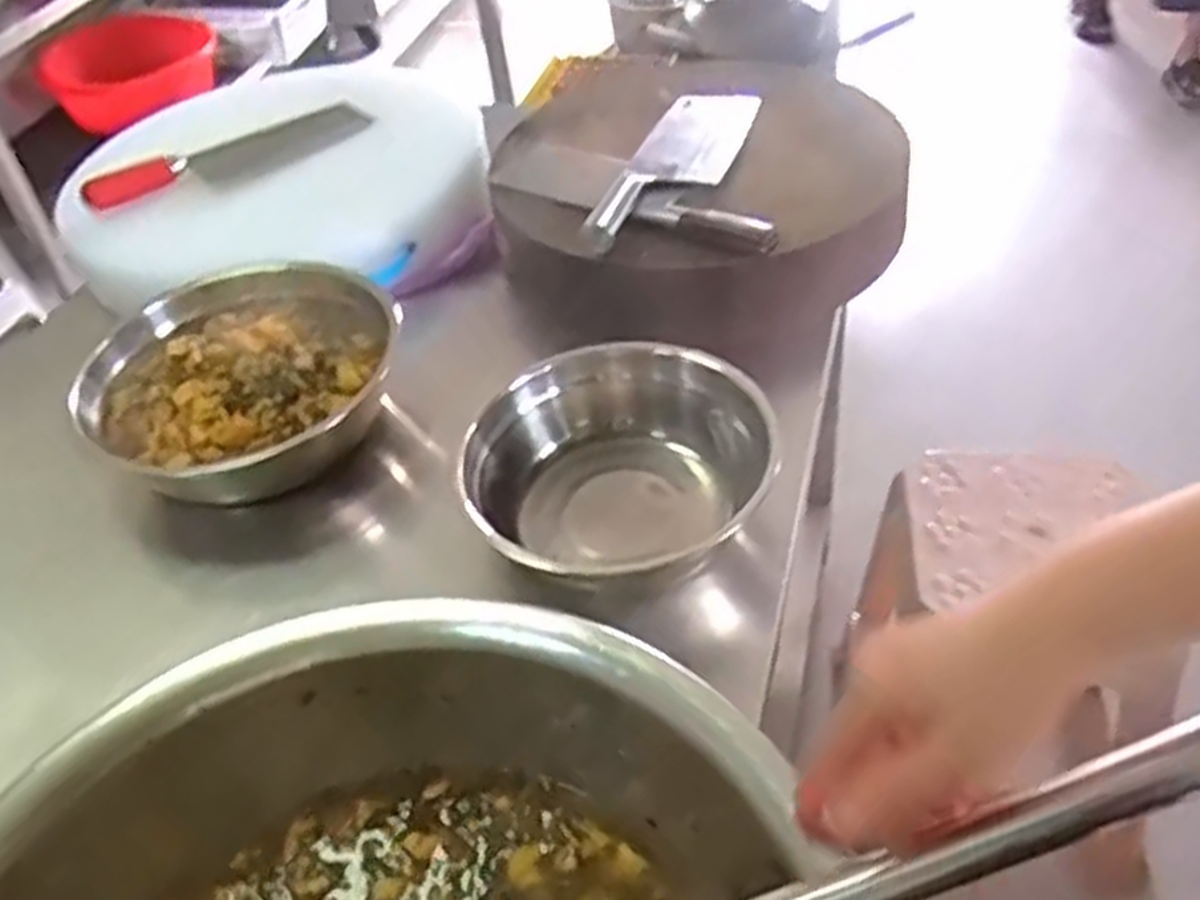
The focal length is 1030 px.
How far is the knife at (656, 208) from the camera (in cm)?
96.4
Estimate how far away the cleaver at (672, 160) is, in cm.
97.8
